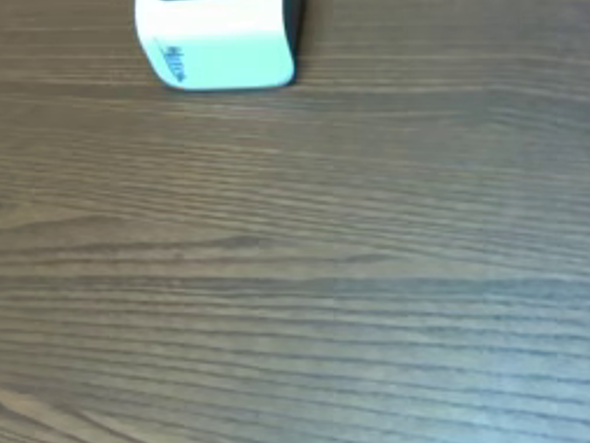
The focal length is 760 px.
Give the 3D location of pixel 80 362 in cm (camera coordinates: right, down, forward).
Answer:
(-12.8, 8.4, 43.3)

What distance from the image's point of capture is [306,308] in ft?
1.358

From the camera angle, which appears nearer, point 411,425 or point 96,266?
point 411,425

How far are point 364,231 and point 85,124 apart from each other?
20.6 cm

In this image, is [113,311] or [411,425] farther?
[113,311]

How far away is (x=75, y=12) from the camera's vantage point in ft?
1.769

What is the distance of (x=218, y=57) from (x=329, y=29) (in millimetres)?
74

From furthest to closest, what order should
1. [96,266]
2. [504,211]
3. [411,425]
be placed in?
1. [96,266]
2. [504,211]
3. [411,425]

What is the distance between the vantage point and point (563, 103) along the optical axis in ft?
1.395

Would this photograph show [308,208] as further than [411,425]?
Yes

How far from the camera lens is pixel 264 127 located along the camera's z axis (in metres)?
0.464

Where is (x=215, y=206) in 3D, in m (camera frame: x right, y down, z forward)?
(-0.048, -0.009, 0.451)

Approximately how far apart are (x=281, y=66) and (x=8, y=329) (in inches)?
9.15

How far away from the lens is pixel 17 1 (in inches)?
22.02

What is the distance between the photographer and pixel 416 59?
0.457m

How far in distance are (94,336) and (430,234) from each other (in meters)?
0.200

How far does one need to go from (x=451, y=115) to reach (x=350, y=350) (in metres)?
0.142

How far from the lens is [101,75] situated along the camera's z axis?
511mm

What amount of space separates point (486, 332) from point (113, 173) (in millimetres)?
244

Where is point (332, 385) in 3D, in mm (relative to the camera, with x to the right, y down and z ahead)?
(18, 85, 395)

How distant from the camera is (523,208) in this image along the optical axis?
40.8 cm

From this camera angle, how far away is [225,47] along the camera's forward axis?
44.1cm

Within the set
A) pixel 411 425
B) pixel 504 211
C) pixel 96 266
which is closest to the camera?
pixel 411 425
